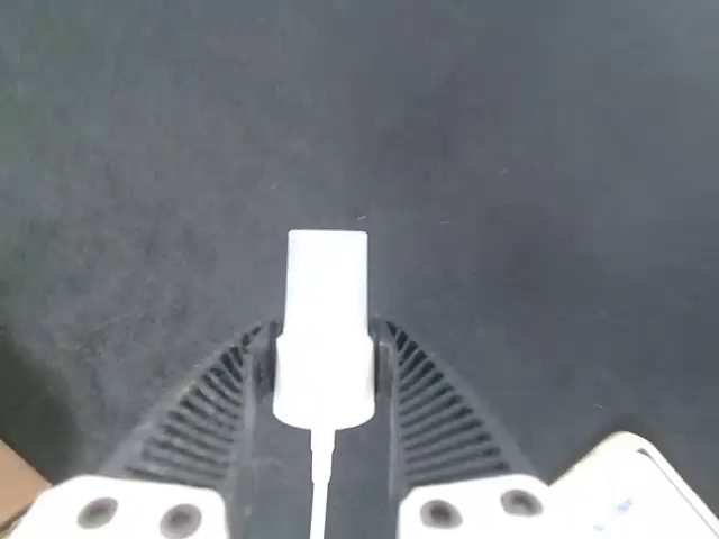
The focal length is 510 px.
Input: Tell me the distance between the camera and pixel <296, 381>. A rough figure will do. Reply in plain English.
Output: The camera is 5 inches from pixel <296, 381>.
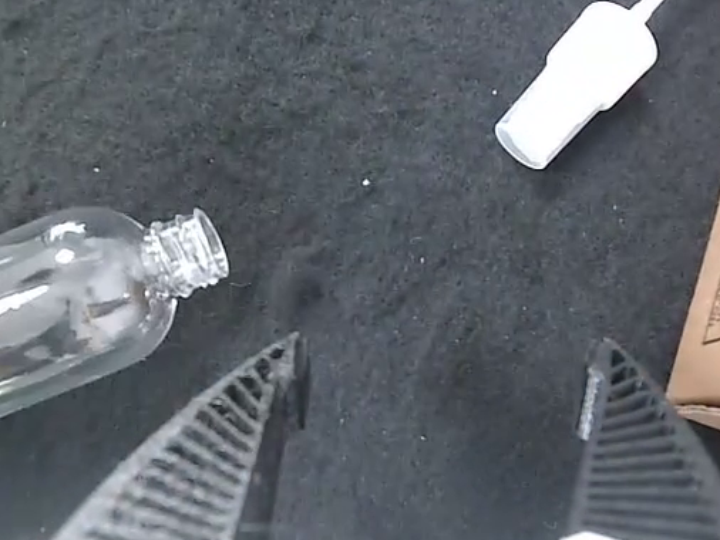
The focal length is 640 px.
Input: Tell me the distance between the camera and pixel <632, 391>. A rough figure will do. Reply in plain English.
Output: The camera is 4 inches from pixel <632, 391>.
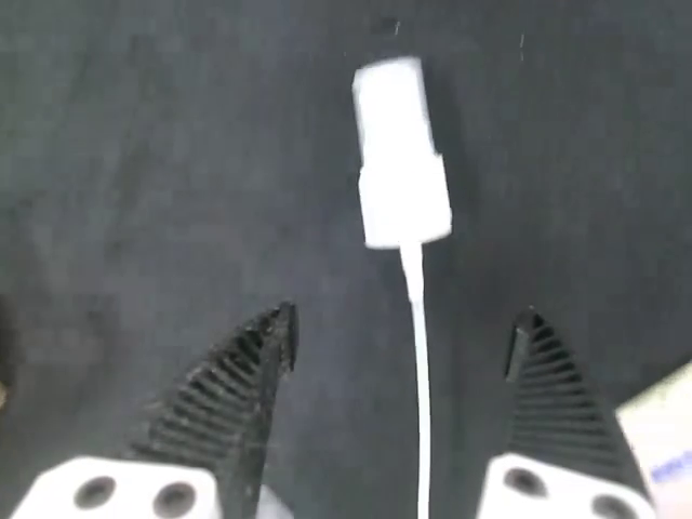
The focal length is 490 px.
Input: Tell me the distance between the camera and pixel <640, 283>. A rough figure will do. Reply in plain English.
Output: The camera is 5 inches from pixel <640, 283>.
